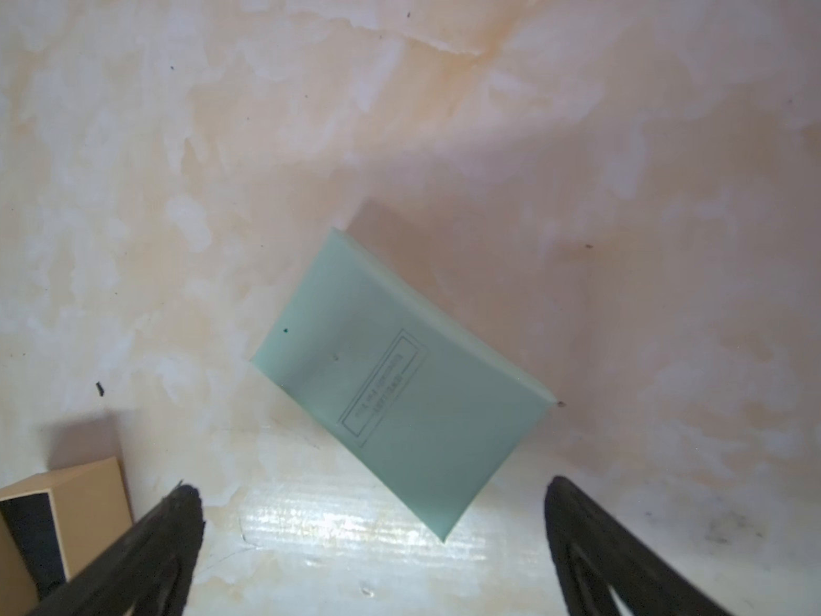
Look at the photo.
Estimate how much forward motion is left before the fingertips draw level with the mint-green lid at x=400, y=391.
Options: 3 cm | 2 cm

3 cm

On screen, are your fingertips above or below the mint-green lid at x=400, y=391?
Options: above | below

below

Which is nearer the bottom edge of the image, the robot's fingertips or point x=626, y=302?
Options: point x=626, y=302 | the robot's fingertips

the robot's fingertips

